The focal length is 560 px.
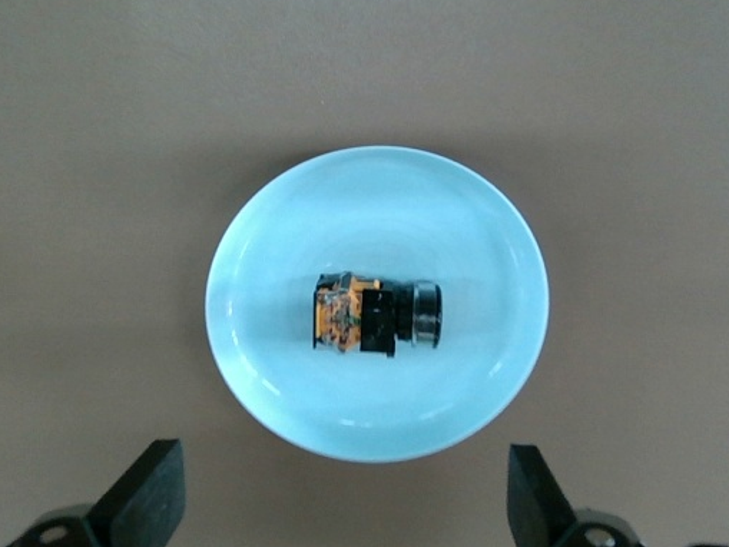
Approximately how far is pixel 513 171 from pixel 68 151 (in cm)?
23.0

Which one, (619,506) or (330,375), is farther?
(619,506)

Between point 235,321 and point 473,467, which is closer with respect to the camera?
point 235,321

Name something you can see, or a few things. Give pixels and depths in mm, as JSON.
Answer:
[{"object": "plate", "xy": [377, 404], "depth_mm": 333}]

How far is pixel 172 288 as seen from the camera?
309mm

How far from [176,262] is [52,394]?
11.3cm

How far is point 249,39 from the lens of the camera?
0.876 ft

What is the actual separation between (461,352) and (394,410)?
0.054 metres

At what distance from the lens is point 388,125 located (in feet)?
0.927

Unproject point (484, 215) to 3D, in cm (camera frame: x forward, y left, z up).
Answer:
(29.3, -6.4, 3.1)

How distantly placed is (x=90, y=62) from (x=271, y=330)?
0.535ft

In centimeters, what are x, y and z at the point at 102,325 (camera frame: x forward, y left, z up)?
(31.5, 14.6, -2.9)

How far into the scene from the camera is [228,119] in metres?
0.280

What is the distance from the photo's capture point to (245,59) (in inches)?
10.63

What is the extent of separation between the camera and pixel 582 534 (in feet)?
0.347

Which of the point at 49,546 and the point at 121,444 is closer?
the point at 49,546

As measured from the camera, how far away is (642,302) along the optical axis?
319mm

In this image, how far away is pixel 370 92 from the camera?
277mm
